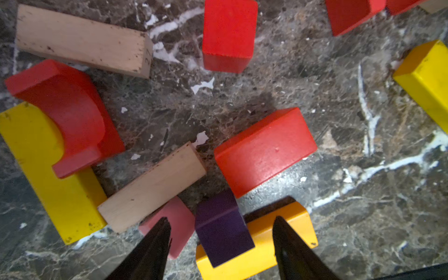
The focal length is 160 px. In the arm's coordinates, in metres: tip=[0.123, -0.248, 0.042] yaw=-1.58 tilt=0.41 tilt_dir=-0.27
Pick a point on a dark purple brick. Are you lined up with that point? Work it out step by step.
Dark purple brick: pixel (221, 230)
Going straight down, the gripper lands at: (220, 222)
Error right in the picture ≈ 0.001 m
Error up in the picture ≈ -0.004 m
Picture right, in the arm's axes = (cos(yaw), sin(yaw)) = (cos(-1.58), sin(-1.58)) = (-0.009, -1.000)
Picture up, in the arm's axes = (-sin(yaw), cos(yaw)) = (1.000, -0.009)
Move = error right × picture right + error up × picture up = 0.001 × (-0.009, -1.000) + (-0.004) × (1.000, -0.009) = (-0.004, -0.001) m
Goal = tip + move = (0.123, -0.248) + (-0.004, -0.001) = (0.119, -0.249) m
Length of the move = √((-0.004)² + (-0.001)²) = 0.004 m
Lined up (within 0.02 m)? 0.004 < 0.02, so yes
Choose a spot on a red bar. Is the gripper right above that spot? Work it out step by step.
Red bar: pixel (263, 149)
Going straight down, the gripper lands at: (220, 222)
Error right in the picture ≈ 0.028 m
Error up in the picture ≈ 0.042 m
Picture right, in the arm's axes = (cos(yaw), sin(yaw)) = (cos(-1.58), sin(-1.58)) = (-0.009, -1.000)
Picture up, in the arm's axes = (-sin(yaw), cos(yaw)) = (1.000, -0.009)
Move = error right × picture right + error up × picture up = 0.028 × (-0.009, -1.000) + 0.042 × (1.000, -0.009) = (0.042, -0.028) m
Goal = tip + move = (0.123, -0.248) + (0.042, -0.028) = (0.165, -0.276) m
Length of the move = √(0.042² + (-0.028)²) = 0.050 m
Lined up (within 0.02 m)? 0.050 ≥ 0.02, so no
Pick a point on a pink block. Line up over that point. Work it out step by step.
Pink block: pixel (178, 222)
Going straight down, the gripper lands at: (220, 222)
Error right in the picture ≈ -0.029 m
Error up in the picture ≈ -0.010 m
Picture right, in the arm's axes = (cos(yaw), sin(yaw)) = (cos(-1.58), sin(-1.58)) = (-0.009, -1.000)
Picture up, in the arm's axes = (-sin(yaw), cos(yaw)) = (1.000, -0.009)
Move = error right × picture right + error up × picture up = -0.029 × (-0.009, -1.000) + (-0.010) × (1.000, -0.009) = (-0.010, 0.029) m
Goal = tip + move = (0.123, -0.248) + (-0.010, 0.029) = (0.113, -0.219) m
Length of the move = √((-0.010)² + 0.029²) = 0.031 m
Already lined up (within 0.02 m)? 0.031 ≥ 0.02, so no
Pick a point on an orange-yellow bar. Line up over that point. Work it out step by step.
Orange-yellow bar: pixel (266, 242)
Going straight down, the gripper lands at: (220, 222)
Error right in the picture ≈ 0.036 m
Error up in the picture ≈ -0.025 m
Picture right, in the arm's axes = (cos(yaw), sin(yaw)) = (cos(-1.58), sin(-1.58)) = (-0.009, -1.000)
Picture up, in the arm's axes = (-sin(yaw), cos(yaw)) = (1.000, -0.009)
Move = error right × picture right + error up × picture up = 0.036 × (-0.009, -1.000) + (-0.025) × (1.000, -0.009) = (-0.025, -0.036) m
Goal = tip + move = (0.123, -0.248) + (-0.025, -0.036) = (0.098, -0.284) m
Length of the move = √((-0.025)² + (-0.036)²) = 0.044 m
Already lined up (within 0.02 m)? 0.044 ≥ 0.02, so no
